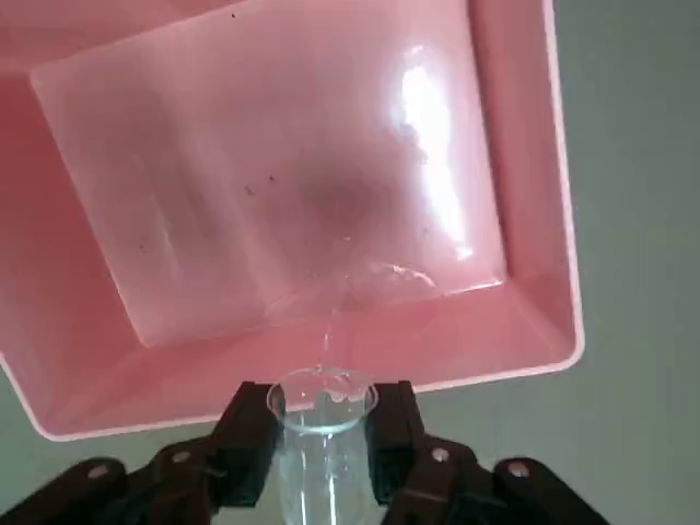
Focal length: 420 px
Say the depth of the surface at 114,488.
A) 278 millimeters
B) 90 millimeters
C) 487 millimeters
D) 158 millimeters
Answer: B
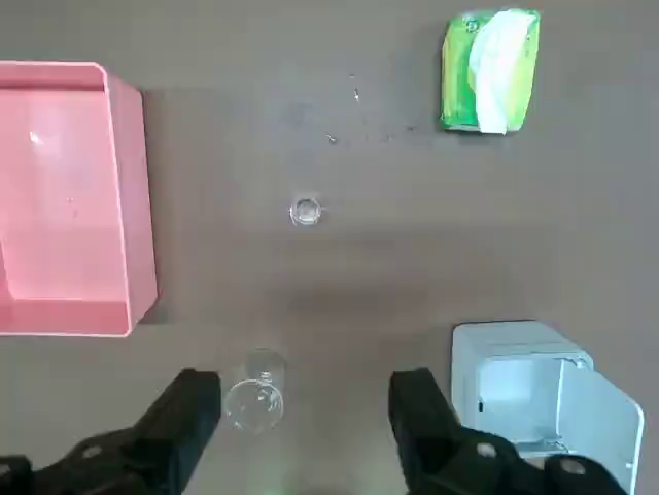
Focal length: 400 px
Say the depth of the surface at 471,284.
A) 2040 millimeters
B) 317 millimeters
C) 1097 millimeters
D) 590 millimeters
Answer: D
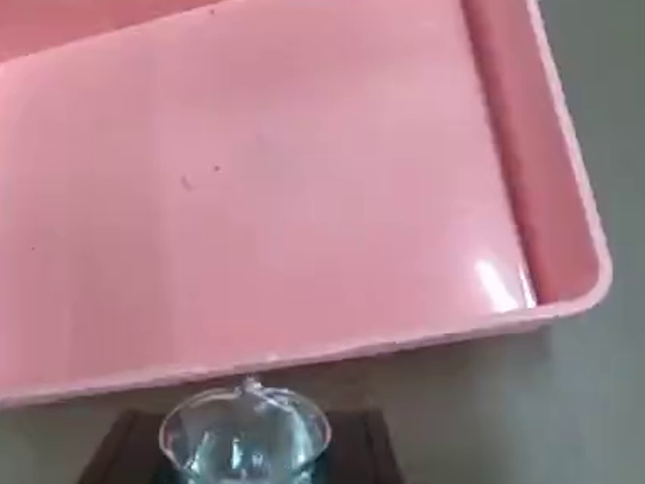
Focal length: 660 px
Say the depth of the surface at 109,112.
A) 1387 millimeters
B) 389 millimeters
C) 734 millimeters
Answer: B
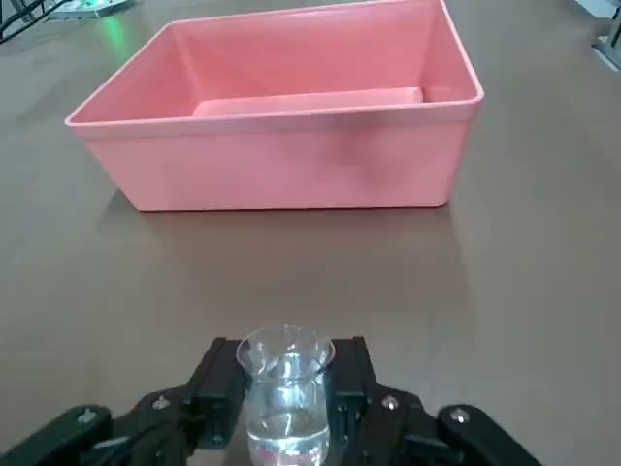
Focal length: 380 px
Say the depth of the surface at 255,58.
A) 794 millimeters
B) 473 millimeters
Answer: B
